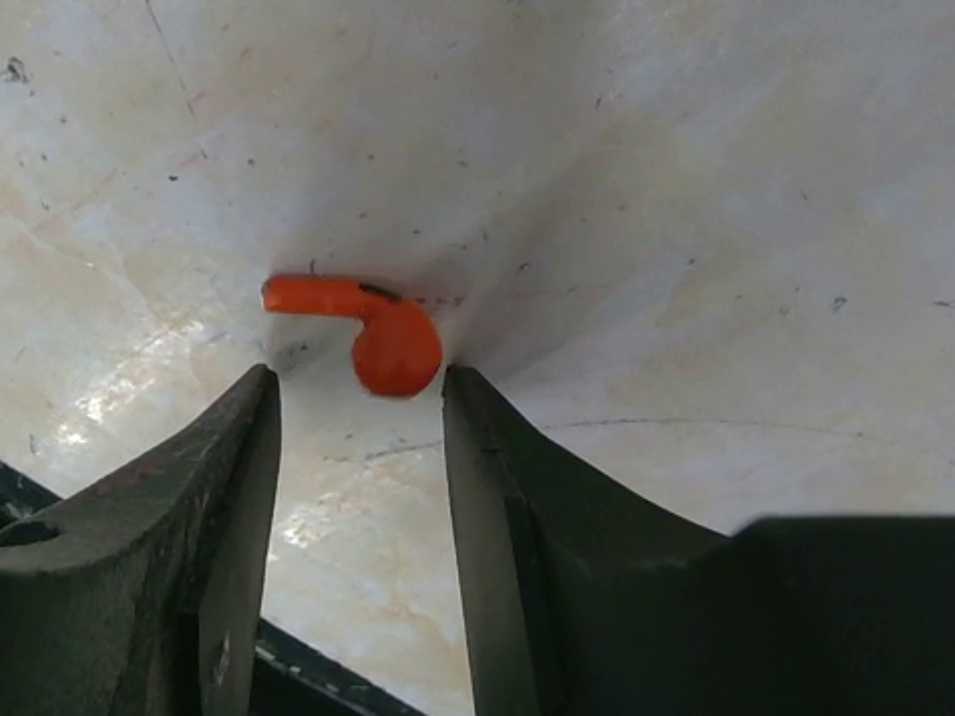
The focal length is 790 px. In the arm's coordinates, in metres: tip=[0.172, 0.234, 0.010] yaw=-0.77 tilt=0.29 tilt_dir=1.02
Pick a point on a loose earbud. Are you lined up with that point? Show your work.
Loose earbud: at (389, 342)
Where the gripper would land: (366, 379)
Offset right in the image: about 0.004 m
Offset up in the image: about 0.011 m
Image right, in the arm's axes = (cos(yaw), sin(yaw)) = (cos(-0.77), sin(-0.77)) = (0.718, -0.696)
Image up, in the arm's axes = (-sin(yaw), cos(yaw)) = (0.696, 0.718)
Move = offset right * image right + offset up * image up = 0.004 * (0.718, -0.696) + 0.011 * (0.696, 0.718) = (0.011, 0.005) m
Goal = tip + move = (0.172, 0.234) + (0.011, 0.005) = (0.183, 0.239) m
Distance to move = sqrt(0.011^2 + 0.005^2) = 0.012 m
Lined up (within 0.02 m)? 0.012 < 0.02, so yes
